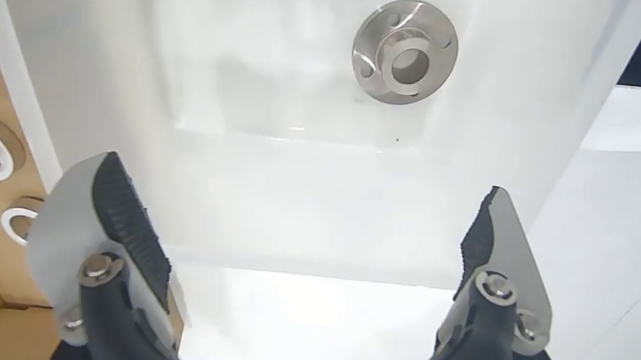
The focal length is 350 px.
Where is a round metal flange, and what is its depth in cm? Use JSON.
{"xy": [404, 53], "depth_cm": 18.2}
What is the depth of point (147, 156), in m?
0.241
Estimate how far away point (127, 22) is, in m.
0.190
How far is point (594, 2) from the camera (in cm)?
17.2
